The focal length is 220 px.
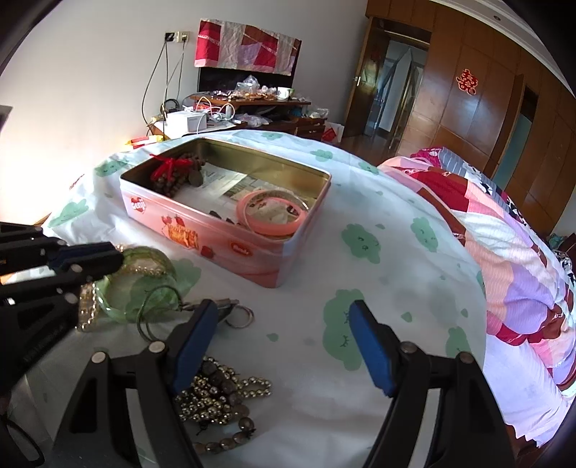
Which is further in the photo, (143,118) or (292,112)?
(292,112)

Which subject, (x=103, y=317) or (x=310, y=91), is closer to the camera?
(x=103, y=317)

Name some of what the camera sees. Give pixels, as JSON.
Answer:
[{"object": "pink bangle", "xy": [272, 212]}]

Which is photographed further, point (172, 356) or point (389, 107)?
point (389, 107)

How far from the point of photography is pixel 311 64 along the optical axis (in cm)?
166.8

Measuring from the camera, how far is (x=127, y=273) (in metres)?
0.155

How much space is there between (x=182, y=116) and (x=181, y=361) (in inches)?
46.93

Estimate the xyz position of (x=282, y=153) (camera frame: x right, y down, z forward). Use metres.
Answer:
(0.002, -0.164, 0.373)

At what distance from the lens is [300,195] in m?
0.283

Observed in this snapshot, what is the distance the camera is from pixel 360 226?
255 millimetres

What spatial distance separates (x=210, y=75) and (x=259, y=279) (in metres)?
1.539

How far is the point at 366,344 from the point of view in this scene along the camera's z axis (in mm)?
77

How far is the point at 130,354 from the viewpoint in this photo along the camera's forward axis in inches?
4.30

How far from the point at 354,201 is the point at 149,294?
27.6 cm

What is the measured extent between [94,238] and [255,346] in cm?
19.2

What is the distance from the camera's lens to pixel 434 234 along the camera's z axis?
26.6cm

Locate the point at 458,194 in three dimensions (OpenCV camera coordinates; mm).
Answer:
(601, -172, 555)

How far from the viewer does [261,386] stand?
11.5cm
